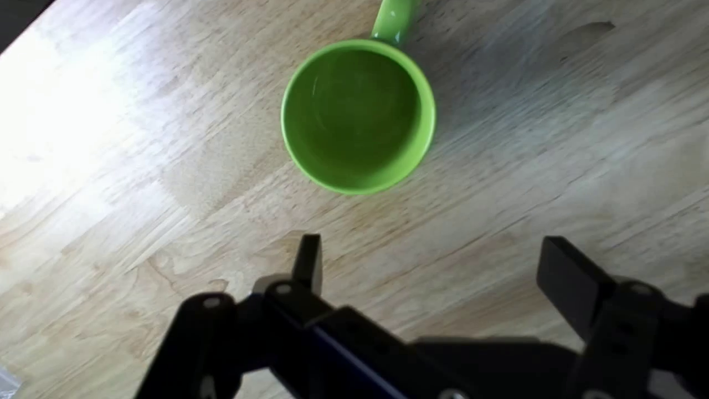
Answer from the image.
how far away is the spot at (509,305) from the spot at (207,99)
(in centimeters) 32.2 cm
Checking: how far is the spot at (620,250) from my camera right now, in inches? About 14.0 in.
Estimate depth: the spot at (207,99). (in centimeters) About 31.5 cm.
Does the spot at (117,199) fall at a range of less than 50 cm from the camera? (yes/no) Yes.
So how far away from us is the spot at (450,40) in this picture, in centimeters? Looks like 29.3 cm.
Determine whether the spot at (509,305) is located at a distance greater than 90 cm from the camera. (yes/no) No.
